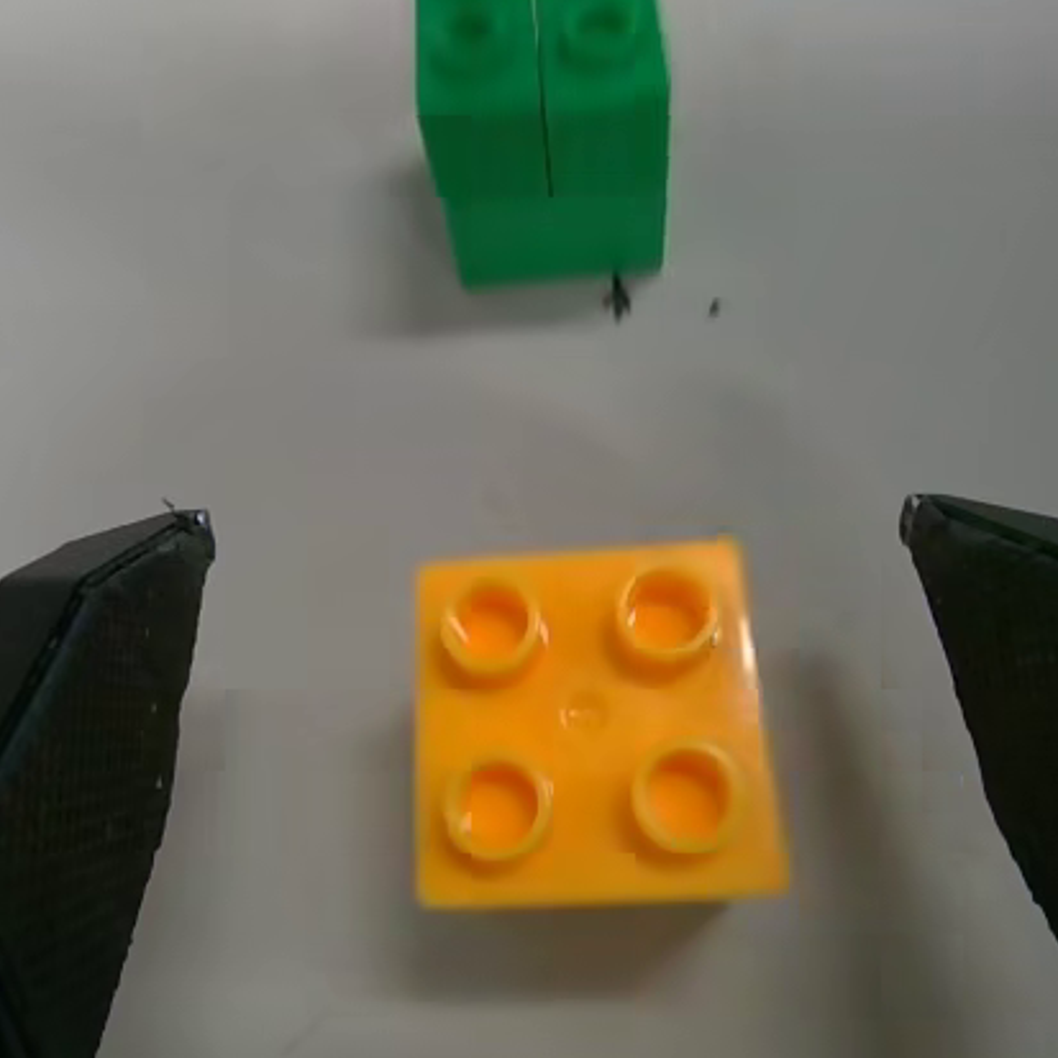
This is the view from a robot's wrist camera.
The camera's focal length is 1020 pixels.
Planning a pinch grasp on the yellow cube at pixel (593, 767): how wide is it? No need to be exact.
3 centimetres
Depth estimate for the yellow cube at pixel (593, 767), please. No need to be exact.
9 centimetres
